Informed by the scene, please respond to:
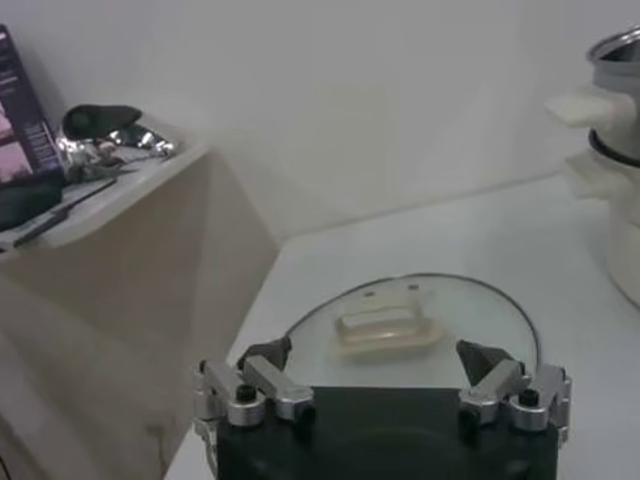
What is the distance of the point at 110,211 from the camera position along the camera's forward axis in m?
0.515

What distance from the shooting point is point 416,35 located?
613mm

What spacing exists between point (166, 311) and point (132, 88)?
45.2 centimetres

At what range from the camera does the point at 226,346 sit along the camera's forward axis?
0.959 metres

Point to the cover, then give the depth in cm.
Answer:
[390,326], 40.5 cm

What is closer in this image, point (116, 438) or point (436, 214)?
point (436, 214)

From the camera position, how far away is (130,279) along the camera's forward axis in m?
0.923

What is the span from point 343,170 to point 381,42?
0.207 m

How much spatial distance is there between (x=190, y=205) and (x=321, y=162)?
0.263 m

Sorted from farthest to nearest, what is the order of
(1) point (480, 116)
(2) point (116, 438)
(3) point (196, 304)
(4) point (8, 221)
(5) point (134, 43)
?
(2) point (116, 438), (3) point (196, 304), (5) point (134, 43), (1) point (480, 116), (4) point (8, 221)

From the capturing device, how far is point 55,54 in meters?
0.738

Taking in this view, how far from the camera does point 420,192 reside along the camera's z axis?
71.6 centimetres

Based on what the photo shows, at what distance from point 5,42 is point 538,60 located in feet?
2.728

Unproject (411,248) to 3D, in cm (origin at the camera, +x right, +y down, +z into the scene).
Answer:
(13.1, 1.2, 60.6)

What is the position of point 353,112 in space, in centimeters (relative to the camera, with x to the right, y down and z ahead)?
(5.5, -20.2, 68.1)

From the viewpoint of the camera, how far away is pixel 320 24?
0.634 meters

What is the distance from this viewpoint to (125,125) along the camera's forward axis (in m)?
0.693

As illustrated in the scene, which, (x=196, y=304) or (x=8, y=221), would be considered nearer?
(x=8, y=221)
